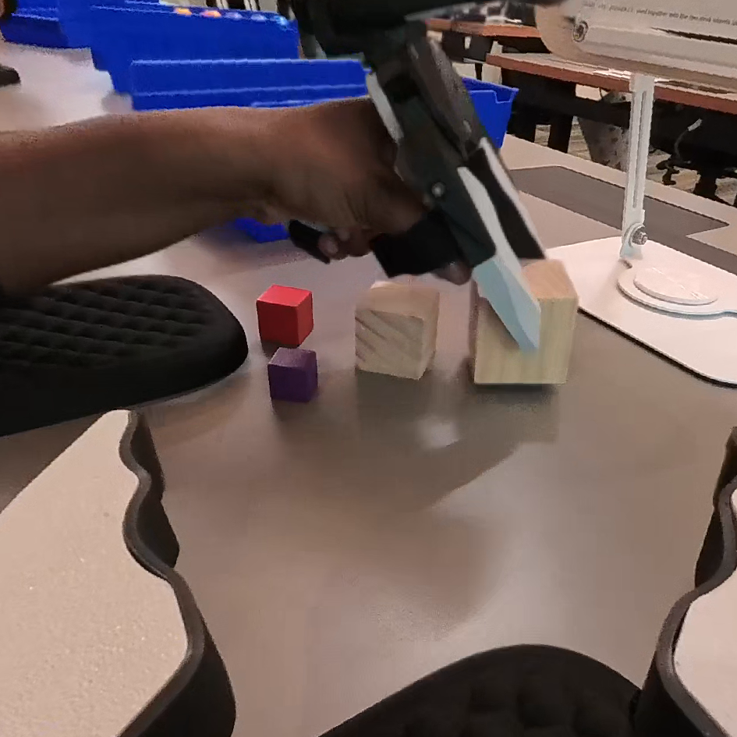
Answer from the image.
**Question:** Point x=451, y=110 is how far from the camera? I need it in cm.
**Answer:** 29.6 centimetres

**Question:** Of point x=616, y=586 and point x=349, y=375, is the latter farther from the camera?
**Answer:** yes

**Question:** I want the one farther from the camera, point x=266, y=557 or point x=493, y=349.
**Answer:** point x=493, y=349

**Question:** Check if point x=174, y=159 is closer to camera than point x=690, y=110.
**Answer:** yes

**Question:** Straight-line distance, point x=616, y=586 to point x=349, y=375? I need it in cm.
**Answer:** 18.7 centimetres

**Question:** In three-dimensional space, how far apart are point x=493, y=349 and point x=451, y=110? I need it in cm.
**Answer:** 11.2 centimetres

